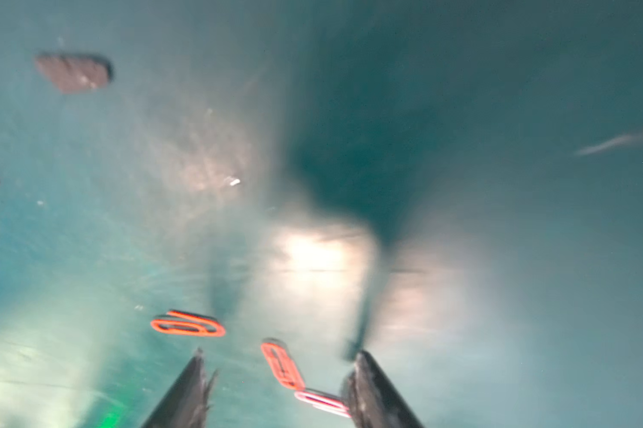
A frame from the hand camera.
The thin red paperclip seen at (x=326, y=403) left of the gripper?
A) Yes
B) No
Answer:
B) No
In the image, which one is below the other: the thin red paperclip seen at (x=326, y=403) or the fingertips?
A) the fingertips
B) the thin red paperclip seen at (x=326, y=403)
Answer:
B) the thin red paperclip seen at (x=326, y=403)
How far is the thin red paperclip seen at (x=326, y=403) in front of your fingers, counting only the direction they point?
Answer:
1.1 centimeters
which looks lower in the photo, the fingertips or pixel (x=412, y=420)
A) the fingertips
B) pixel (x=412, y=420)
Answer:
B) pixel (x=412, y=420)
